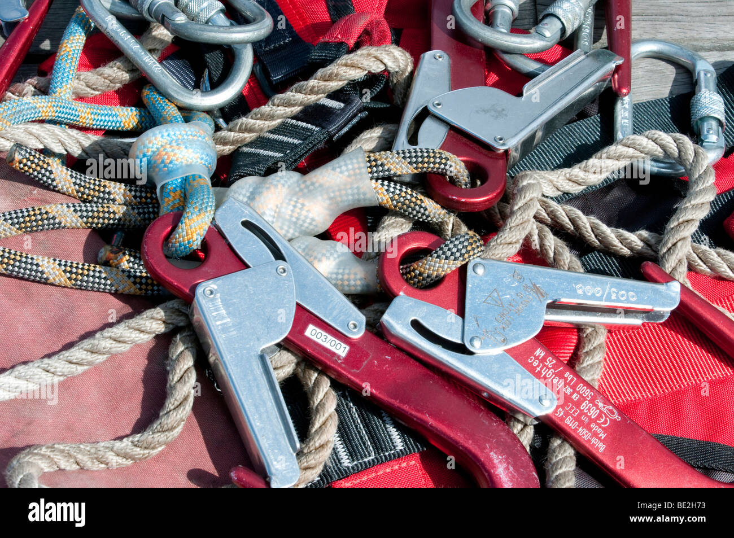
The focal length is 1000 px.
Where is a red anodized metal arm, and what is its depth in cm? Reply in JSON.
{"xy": [371, 374], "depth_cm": 37.4}
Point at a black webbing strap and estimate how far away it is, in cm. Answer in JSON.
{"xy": [305, 131], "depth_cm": 42.9}
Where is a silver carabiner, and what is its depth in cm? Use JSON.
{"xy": [699, 103], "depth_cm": 46.0}
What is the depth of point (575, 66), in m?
0.45
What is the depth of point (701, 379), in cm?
40.9
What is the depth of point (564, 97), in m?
0.43
